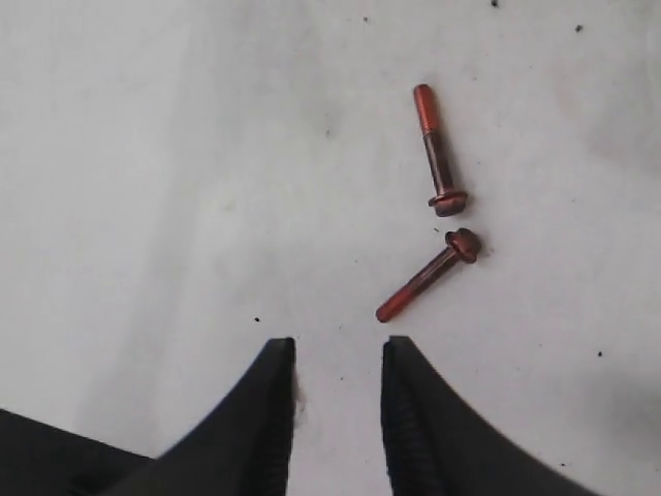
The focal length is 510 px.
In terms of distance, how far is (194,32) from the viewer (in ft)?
1.24

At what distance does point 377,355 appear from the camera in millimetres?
293

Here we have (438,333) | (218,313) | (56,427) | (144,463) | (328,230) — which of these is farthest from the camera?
(56,427)

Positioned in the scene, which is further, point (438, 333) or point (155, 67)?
point (155, 67)

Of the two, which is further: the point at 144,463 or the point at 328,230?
the point at 144,463

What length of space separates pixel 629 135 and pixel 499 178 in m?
0.06

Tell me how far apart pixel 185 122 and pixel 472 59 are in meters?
0.22

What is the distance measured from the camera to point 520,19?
0.839 ft

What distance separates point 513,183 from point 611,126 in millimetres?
49

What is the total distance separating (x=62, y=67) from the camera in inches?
18.37

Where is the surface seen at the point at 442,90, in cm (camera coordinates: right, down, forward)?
(5.7, -7.3, 27.5)

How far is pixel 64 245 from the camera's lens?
1.509 feet

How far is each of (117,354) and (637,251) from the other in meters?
0.38

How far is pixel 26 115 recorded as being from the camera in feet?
1.63

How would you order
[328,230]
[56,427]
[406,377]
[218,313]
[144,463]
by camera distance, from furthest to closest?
[56,427] > [144,463] > [218,313] > [328,230] > [406,377]

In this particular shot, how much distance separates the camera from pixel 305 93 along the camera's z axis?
32.3 cm

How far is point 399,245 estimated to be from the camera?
0.29m

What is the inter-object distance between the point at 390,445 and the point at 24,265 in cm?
49.8

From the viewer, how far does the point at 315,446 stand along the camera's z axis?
31.6 cm

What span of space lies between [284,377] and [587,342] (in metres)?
0.19

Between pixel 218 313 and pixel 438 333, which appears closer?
pixel 438 333

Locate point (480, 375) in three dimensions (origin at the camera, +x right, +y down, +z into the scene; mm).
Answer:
(74, 77, 261)

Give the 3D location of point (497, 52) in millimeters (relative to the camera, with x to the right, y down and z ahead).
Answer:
(82, -89, 261)
